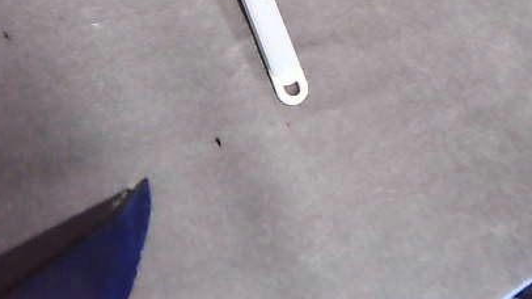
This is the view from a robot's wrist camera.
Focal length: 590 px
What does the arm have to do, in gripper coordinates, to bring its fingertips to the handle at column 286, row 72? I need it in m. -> It's 0.040 m to the left, 0.050 m down and 0.223 m forward.
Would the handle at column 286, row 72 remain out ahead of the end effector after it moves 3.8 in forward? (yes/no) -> Yes
